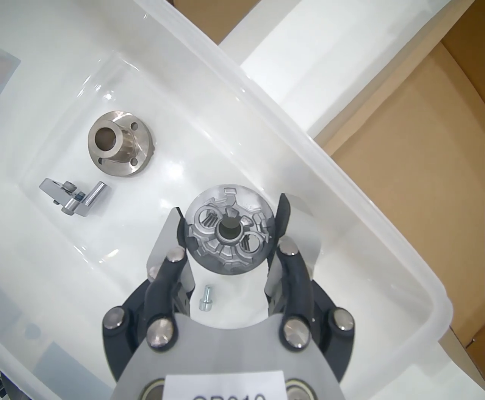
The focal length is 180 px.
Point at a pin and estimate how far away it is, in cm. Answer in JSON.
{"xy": [74, 197], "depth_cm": 15.1}
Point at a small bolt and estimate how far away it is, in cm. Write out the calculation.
Location: (206, 299)
Edges: (203, 311), (210, 285)
Apparent span = sqrt((210 - 203)^2 + (311 - 285)^2) = 27 px
Actual span ≈ 2.5 cm
Distance from the camera = focal length * actual span / apparent span = 180 * 2.5 / 27 = 16.7 cm
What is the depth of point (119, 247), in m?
0.172
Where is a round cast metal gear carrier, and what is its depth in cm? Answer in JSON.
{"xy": [229, 233], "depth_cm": 10.1}
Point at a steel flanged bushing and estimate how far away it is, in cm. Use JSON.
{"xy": [120, 141], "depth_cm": 14.1}
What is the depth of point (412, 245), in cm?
16.7
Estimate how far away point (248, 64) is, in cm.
15.6
